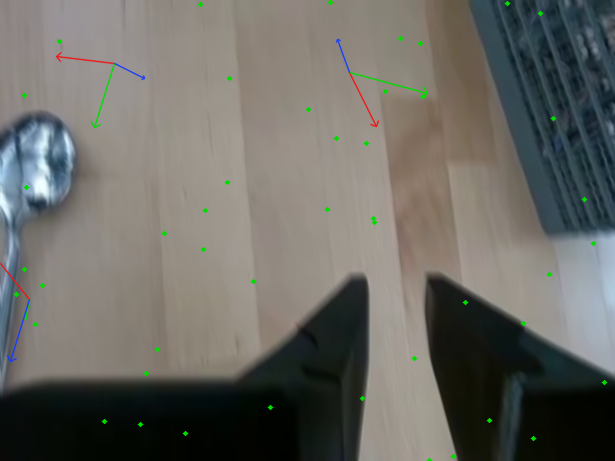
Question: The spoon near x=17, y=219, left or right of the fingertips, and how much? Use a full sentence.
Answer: Seen from the wrist camera, the spoon near x=17, y=219 is offset from the fingertips by 16.9 cm left.

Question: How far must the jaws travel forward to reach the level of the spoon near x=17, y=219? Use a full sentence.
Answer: Measured along the approach axis, the fingertips are short of the spoon near x=17, y=219 by 8.5 cm.

